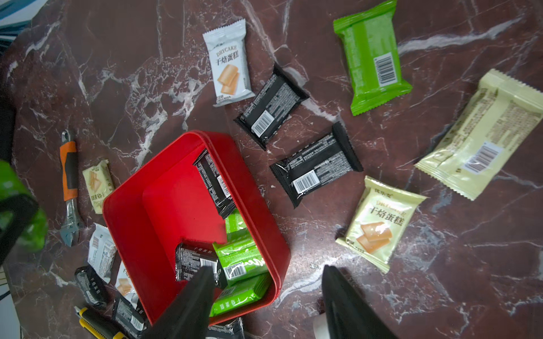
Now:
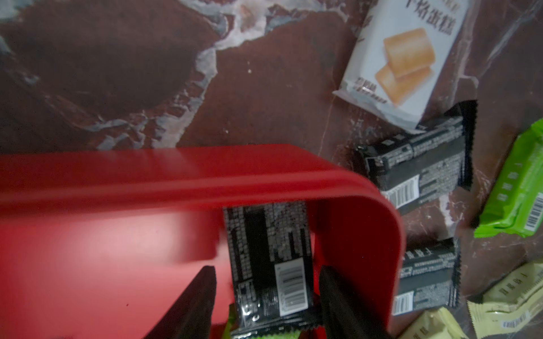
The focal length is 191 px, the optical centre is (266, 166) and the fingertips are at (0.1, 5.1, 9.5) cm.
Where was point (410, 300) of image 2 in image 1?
[315, 176]
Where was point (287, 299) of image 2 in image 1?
[225, 190]
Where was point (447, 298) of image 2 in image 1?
[347, 165]
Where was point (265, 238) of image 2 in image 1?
[209, 167]
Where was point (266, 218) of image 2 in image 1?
[206, 159]
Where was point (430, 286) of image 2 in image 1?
[325, 162]
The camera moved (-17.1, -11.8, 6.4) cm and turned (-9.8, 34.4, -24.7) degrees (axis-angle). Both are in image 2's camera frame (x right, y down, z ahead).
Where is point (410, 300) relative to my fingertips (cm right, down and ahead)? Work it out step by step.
Same point in image 1: (315, 176)
Lens distortion: small
Corrected for the turn = (315, 176) rotated by (9.8, -34.4, 24.7) degrees = (198, 138)
Disparity in x = 198 - 410 = -212 px
Pixels from centre = 198 - 266 = -68 px
Depth = (focal length · move right - pixels from centre · move ahead) / disparity = (191 · (-17.1) - (-68) · 6.4) / (-212) = (-3266.1 - (-435.2)) / (-212) = -2830.9 / (-212) = 13.4 cm
Right of the camera ≈ 10.1 cm
Down from the camera ≈ 8.8 cm
Offset = (right, down, depth) - fingertips = (10.1, 8.8, 13.4) - (0.1, 5.1, 9.5) = (10.0, 3.7, 3.9) cm
Between the fingers? no
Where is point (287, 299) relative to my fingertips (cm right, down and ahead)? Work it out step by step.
Same point in image 1: (225, 190)
Lens distortion: small
Corrected for the turn = (225, 190) rotated by (9.8, -34.4, 24.7) degrees = (67, 100)
Disparity in x = 67 - 287 = -220 px
Pixels from centre = 67 - 266 = -199 px
Depth = (focal length · move right - pixels from centre · move ahead) / disparity = (191 · (-17.1) - (-199) · 6.4) / (-220) = (-3266.1 - (-1273.6)) / (-220) = -1992.5 / (-220) = 9.1 cm
Right of the camera ≈ 1.0 cm
Down from the camera ≈ 5.9 cm
Offset = (right, down, depth) - fingertips = (1.0, 5.9, 9.1) - (0.1, 5.1, 9.5) = (0.9, 0.8, -0.4) cm
Between the fingers? yes
